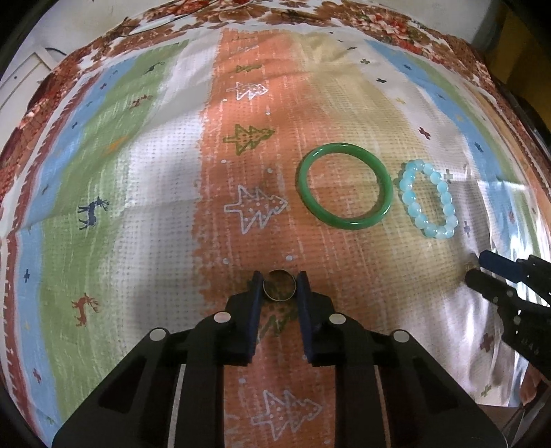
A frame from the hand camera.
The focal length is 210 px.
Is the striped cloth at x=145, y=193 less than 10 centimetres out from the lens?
No.
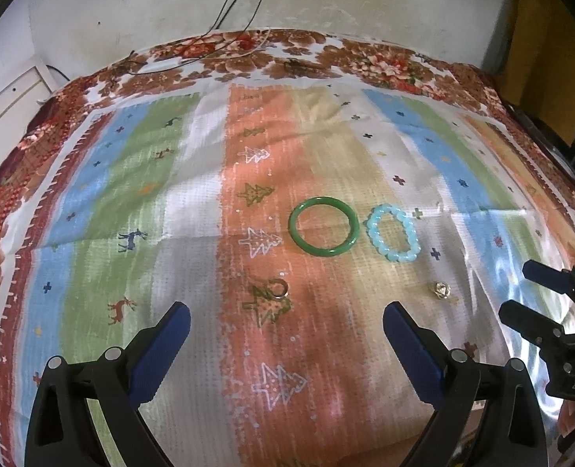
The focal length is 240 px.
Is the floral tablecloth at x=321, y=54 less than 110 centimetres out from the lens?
Yes.
